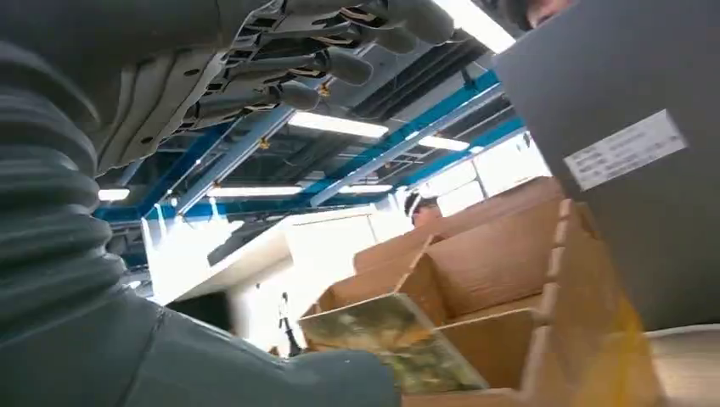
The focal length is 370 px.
- What is the depth value of the surface at (433, 334) in cm?
- 11 cm.
